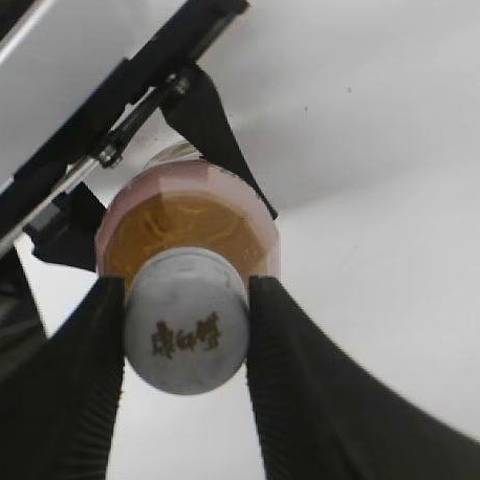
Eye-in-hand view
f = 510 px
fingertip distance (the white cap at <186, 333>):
1.4 cm.
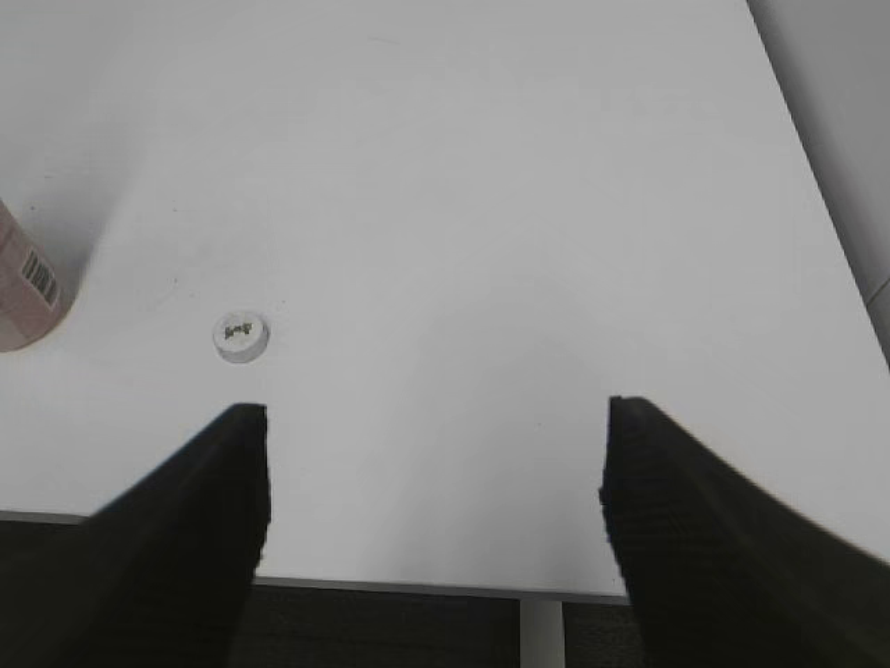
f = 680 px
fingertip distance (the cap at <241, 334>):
29.7 cm.
